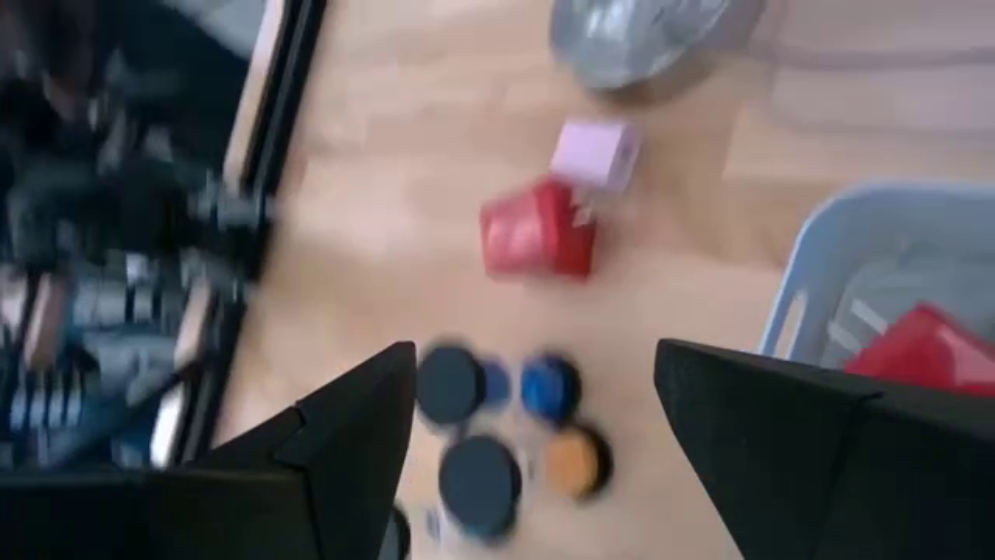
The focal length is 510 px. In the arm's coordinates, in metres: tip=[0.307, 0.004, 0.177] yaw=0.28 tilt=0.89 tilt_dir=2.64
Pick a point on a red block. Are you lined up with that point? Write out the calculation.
Red block: at (928, 346)
Spot straight below the gripper: (770, 380)
Error right in the picture ≈ 0.064 m
Error up in the picture ≈ 0.012 m
Picture right, in the arm's axes = (cos(yaw), sin(yaw)) = (cos(0.28), sin(0.28)) = (0.961, 0.276)
Picture up, in the arm's axes = (-sin(yaw), cos(yaw)) = (-0.276, 0.961)
Move = error right * picture right + error up * picture up = 0.064 * (0.961, 0.276) + 0.012 * (-0.276, 0.961) = (0.058, 0.029) m
New position = tip + move = (0.307, 0.004) + (0.058, 0.029) = (0.365, 0.033) m
Distance to move = sqrt(0.058^2 + 0.029^2) = 0.065 m
Lined up (within 0.02 m)? 0.065 >= 0.02, so no
